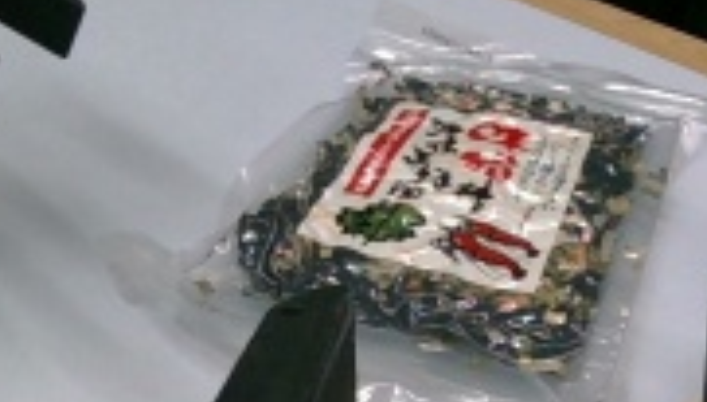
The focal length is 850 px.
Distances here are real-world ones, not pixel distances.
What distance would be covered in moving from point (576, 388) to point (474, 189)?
11.5 centimetres

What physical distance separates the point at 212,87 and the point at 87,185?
3.92 inches

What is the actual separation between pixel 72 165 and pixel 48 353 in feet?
0.411

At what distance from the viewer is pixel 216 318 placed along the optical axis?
0.335 meters

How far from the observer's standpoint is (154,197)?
0.406 meters

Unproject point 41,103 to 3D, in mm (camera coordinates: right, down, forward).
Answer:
(-162, -50, 477)

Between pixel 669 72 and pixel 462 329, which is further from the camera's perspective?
pixel 669 72

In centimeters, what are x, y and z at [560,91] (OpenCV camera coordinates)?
(10.7, -5.6, 43.4)

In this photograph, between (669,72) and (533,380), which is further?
(669,72)

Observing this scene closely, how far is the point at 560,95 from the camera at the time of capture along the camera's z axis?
1.419 feet

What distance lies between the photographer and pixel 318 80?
0.488m

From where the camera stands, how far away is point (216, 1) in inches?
22.64

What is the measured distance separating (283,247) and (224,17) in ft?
0.844

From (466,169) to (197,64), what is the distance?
0.198 metres

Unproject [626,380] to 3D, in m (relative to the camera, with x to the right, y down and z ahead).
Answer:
(0.098, 0.064, 0.290)

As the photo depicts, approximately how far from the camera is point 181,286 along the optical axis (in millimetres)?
353

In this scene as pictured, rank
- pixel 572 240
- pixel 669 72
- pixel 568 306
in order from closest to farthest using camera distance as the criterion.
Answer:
pixel 568 306
pixel 572 240
pixel 669 72

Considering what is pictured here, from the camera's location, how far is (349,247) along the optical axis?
33.8 cm

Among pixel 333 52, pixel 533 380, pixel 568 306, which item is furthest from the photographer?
pixel 333 52

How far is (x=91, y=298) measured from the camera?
0.351m

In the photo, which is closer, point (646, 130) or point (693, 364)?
point (693, 364)

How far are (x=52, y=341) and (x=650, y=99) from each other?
0.300 metres

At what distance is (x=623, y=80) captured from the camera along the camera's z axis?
448 millimetres
